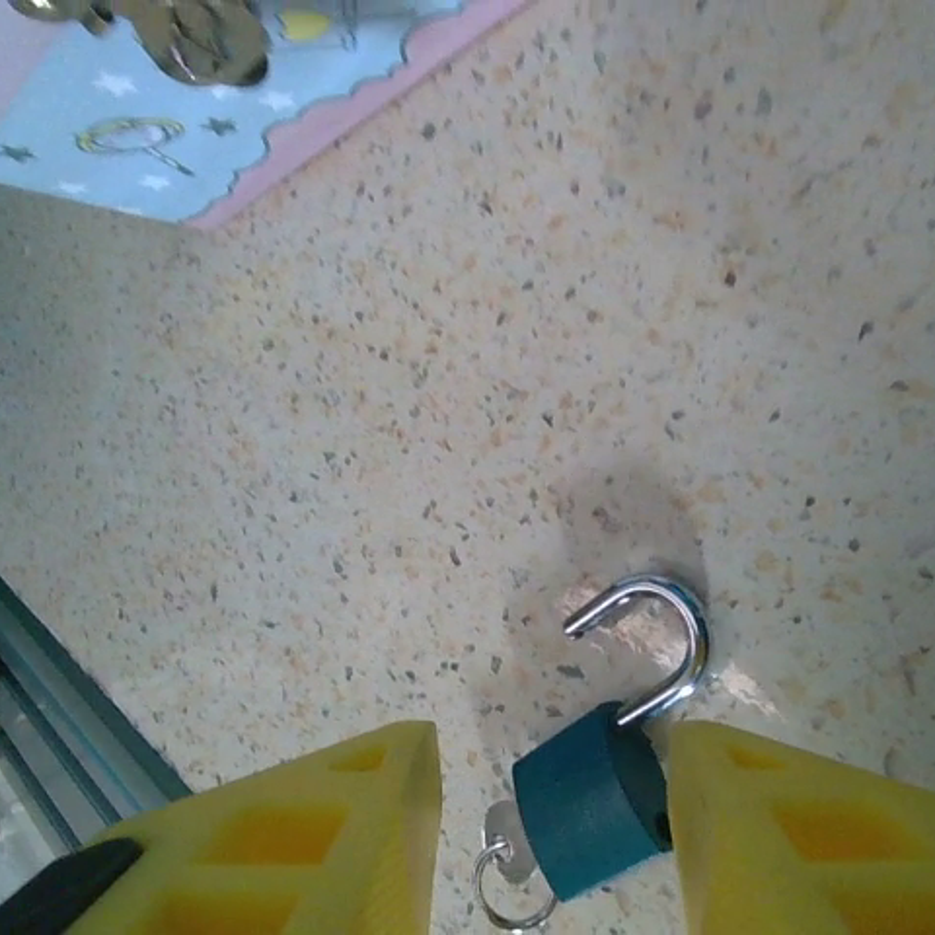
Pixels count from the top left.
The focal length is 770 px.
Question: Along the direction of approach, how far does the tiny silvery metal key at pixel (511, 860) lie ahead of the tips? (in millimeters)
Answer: That'd be 30 mm.

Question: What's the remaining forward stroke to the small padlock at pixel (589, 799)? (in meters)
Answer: Still 0.017 m.

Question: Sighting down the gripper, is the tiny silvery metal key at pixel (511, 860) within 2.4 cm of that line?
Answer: no

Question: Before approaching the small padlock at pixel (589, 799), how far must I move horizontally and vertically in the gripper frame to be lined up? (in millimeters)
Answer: Go 6 mm right and 27 mm down.

